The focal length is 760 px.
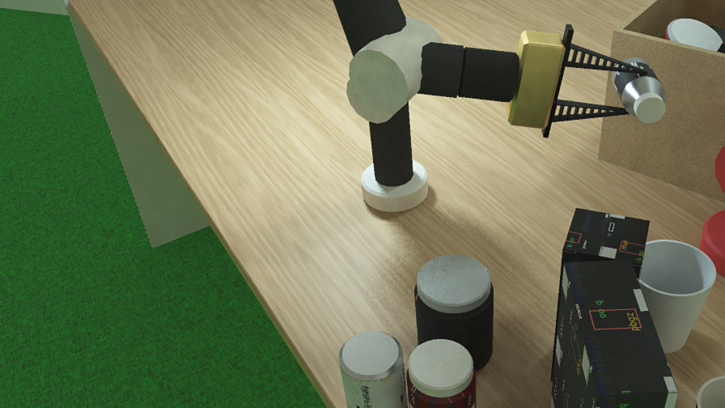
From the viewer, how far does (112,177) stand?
2785 millimetres

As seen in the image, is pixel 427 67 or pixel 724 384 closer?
pixel 724 384

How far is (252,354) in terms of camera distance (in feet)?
6.76

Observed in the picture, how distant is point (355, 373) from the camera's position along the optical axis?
0.76 metres

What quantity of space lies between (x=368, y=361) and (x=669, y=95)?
59.6cm

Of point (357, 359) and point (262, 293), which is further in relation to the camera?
point (262, 293)

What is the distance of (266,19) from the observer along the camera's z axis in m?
1.72

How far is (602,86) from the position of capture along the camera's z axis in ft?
4.48

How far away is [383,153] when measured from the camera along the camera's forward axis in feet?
3.60

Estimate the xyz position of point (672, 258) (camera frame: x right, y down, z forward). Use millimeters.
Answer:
(362, 64, 890)

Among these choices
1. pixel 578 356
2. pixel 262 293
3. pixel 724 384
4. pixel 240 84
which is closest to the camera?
pixel 578 356

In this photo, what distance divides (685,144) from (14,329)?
75.62 inches

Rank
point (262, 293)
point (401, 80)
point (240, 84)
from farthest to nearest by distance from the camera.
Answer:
point (240, 84) > point (262, 293) > point (401, 80)

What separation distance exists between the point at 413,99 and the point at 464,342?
0.64 m

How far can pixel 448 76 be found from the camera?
2.721ft

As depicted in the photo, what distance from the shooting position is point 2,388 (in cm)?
205.1

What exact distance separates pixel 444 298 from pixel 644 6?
1.896 feet

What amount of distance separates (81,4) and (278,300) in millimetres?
1228

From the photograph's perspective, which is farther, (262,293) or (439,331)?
(262,293)

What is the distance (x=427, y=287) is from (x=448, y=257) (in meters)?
0.06

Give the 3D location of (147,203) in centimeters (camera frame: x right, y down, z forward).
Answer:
(-66.4, -0.1, 235.2)

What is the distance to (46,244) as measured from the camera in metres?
2.52

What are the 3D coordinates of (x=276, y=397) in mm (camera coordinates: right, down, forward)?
(-220, 492, 1941)
